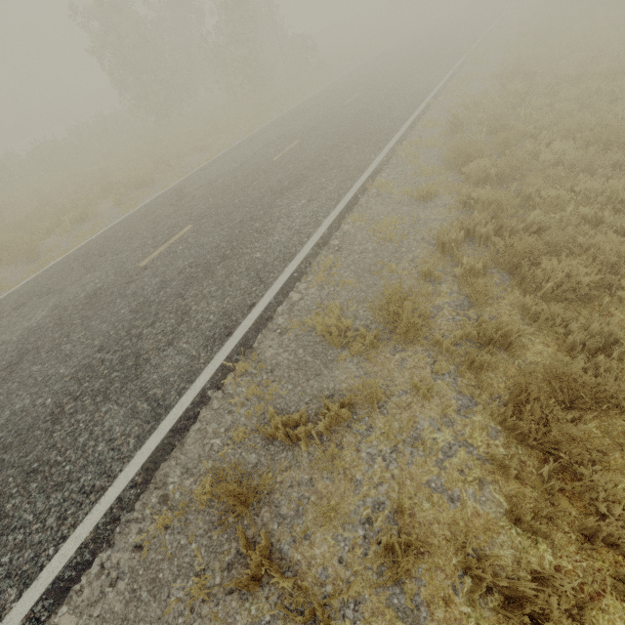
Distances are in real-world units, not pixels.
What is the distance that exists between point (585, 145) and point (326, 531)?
32.2 feet

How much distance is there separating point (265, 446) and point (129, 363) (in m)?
2.76

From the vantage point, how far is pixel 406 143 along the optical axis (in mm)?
9414

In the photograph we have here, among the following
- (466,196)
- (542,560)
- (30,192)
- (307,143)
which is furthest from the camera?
(30,192)

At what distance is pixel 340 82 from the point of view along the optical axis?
18.0 metres

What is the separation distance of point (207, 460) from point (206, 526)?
0.71 meters

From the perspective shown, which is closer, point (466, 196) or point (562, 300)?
point (562, 300)

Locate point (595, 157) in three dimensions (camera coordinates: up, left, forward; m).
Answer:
(3.15, -5.75, 6.36)

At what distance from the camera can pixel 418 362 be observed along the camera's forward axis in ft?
13.5

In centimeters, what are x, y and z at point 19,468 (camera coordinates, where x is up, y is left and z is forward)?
(-201, 379, 403)

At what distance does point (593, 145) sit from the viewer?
692 cm

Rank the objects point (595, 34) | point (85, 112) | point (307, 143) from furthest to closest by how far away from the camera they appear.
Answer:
point (85, 112) > point (595, 34) > point (307, 143)

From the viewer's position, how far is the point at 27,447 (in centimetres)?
422

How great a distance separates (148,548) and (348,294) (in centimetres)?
419

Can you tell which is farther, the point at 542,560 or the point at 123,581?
the point at 123,581

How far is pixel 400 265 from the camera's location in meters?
5.56

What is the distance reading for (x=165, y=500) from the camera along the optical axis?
3.57m

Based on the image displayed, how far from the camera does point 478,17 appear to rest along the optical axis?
24.6m

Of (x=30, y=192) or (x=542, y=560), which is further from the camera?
(x=30, y=192)

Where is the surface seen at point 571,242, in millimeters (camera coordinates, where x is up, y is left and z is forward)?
(1087, -4035, 4863)

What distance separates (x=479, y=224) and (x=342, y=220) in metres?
2.80

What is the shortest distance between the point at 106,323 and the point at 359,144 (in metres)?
8.75

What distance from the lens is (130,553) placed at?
3.27 metres
